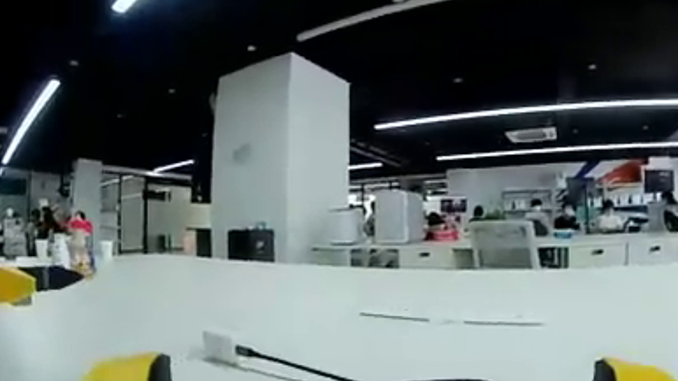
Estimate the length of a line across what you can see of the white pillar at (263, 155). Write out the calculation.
Physical size: about 143.2 cm
Endpoints: (212, 154), (346, 159)
Size in the image = sqrt((346 - 212)^2 + (159 - 154)^2) = 134 px
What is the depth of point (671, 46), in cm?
280.2
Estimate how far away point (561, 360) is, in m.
0.33
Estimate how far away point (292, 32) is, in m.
3.14
